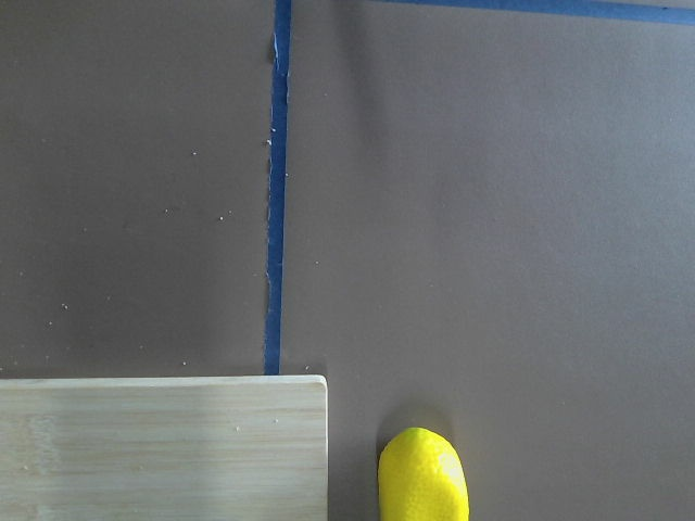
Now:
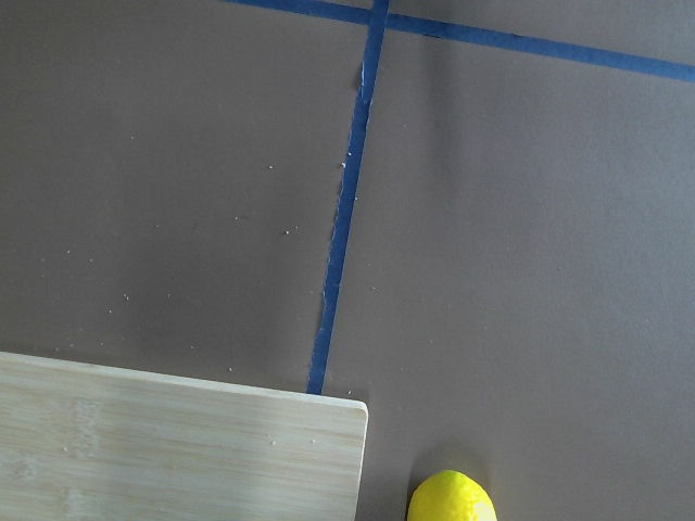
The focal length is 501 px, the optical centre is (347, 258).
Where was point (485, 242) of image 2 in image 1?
[421, 202]
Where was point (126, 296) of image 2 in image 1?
[64, 305]
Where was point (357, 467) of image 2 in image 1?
[323, 438]
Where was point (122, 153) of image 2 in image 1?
[35, 158]
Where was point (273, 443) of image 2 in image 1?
[237, 429]
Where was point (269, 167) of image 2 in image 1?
[193, 154]
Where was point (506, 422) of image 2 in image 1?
[462, 374]
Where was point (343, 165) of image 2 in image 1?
[269, 142]
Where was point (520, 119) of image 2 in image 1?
[440, 75]
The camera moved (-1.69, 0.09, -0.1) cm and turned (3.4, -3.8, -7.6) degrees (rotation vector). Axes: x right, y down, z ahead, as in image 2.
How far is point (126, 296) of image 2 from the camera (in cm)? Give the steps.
Same point in image 1: (64, 305)
Lens distortion: small
With the camera's turn undone = (64, 305) rotated by (-3.4, 3.8, 7.6) degrees = (99, 298)
Disparity in x = 99 - 126 = -27 px
Pixels from centre = 99 - 347 = -248 px
Depth = (focal length × move right - pixels from centre × move ahead) / disparity = (501 × (-1.69) - (-248) × (-0.1)) / (-27) = (-846.69 - 24.8) / (-27) = -871.49 / (-27) = 32.3 cm
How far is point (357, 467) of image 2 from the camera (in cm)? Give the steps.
Same point in image 1: (323, 438)
Lens distortion: small
With the camera's turn undone = (323, 438) rotated by (-3.4, 3.8, 7.6) degrees = (330, 469)
Disparity in x = 330 - 357 = -27 px
Pixels from centre = 330 - 347 = -17 px
Depth = (focal length × move right - pixels from centre × move ahead) / disparity = (501 × (-1.69) - (-17) × (-0.1)) / (-27) = (-846.69 - 1.7) / (-27) = -848.39 / (-27) = 31.4 cm
